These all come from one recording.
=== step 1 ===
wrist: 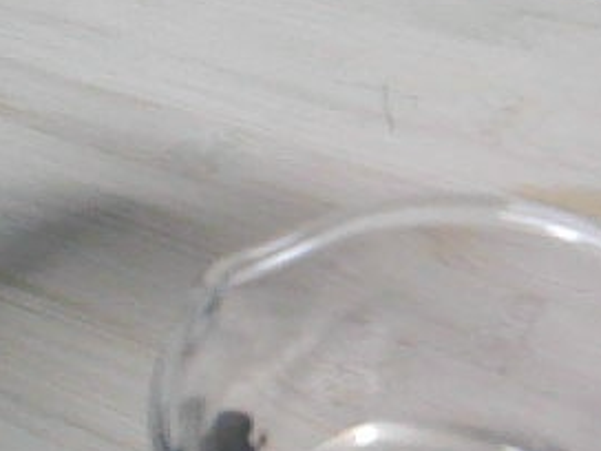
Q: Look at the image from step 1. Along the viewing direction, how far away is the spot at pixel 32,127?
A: 23.9 cm
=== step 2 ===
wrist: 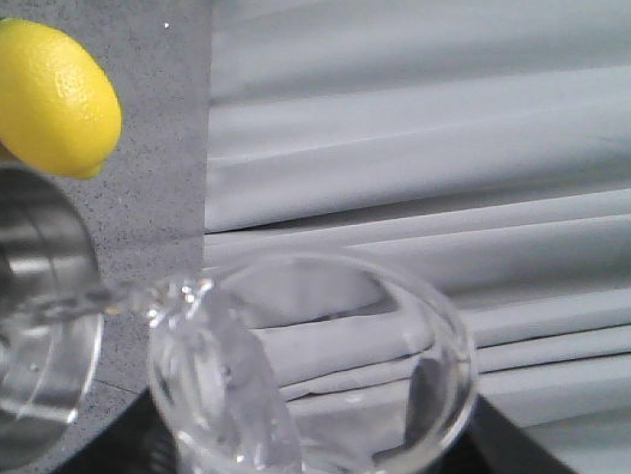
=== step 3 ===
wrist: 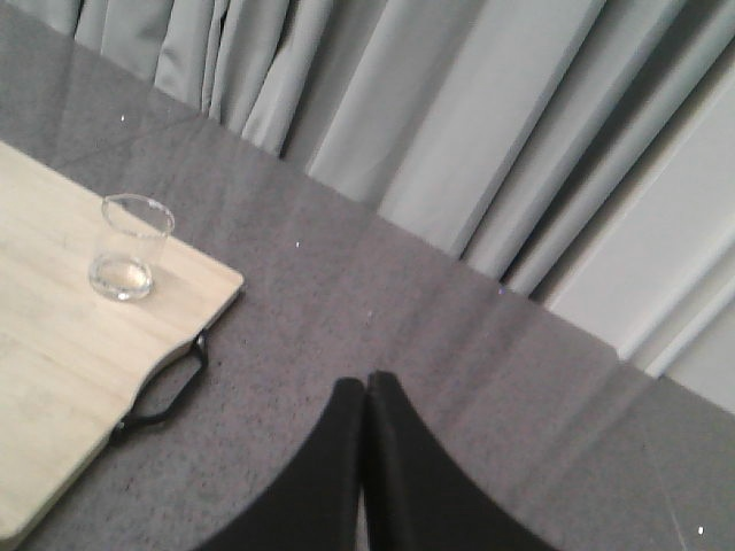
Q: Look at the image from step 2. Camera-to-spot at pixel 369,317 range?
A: 13.0 cm
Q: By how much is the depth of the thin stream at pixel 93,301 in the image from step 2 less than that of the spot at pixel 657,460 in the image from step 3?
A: 49.2 cm
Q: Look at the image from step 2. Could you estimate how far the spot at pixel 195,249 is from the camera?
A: 66.7 cm
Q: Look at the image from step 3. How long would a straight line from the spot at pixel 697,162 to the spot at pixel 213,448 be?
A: 63.8 cm
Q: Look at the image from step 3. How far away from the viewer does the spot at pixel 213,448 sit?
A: 36.3 cm
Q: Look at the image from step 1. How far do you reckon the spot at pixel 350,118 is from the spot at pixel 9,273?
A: 7.6 cm
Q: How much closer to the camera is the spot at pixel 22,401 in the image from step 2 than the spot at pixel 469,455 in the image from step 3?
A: 36.7 cm
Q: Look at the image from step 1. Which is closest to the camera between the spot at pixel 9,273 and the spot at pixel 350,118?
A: the spot at pixel 9,273
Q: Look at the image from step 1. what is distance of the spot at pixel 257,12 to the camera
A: 27.8 cm
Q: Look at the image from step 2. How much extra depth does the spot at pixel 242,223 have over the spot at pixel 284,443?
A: 60.4 cm
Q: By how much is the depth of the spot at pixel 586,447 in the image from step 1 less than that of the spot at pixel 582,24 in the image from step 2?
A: 60.9 cm
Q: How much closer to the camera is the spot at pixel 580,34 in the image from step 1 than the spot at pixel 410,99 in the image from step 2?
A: 50.7 cm
